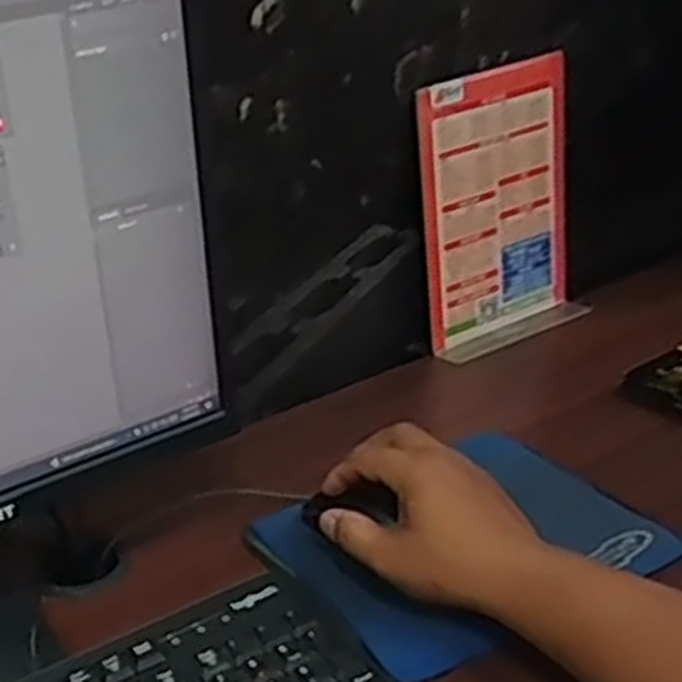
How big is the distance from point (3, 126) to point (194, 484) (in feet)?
0.94

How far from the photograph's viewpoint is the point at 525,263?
0.93 metres

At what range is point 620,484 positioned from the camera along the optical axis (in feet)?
2.69

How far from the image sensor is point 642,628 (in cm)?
49.4

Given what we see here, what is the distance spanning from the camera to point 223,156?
28.25 inches

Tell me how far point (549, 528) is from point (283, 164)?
0.31m

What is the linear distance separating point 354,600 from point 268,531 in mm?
87

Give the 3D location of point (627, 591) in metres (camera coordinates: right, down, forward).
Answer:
(0.135, 0.122, 0.514)

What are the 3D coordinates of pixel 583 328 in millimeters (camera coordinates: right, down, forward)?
(203, -6, 943)

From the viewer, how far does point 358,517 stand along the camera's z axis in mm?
610

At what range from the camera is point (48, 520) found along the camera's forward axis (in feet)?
2.08

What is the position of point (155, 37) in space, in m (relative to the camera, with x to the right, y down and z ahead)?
(-0.096, -0.152, 0.536)

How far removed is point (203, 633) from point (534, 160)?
1.731 feet

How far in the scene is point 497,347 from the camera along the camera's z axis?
912 millimetres

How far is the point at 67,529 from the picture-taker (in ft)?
2.10

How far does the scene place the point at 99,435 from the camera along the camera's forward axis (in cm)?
57.4

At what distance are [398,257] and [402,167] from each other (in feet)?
0.24
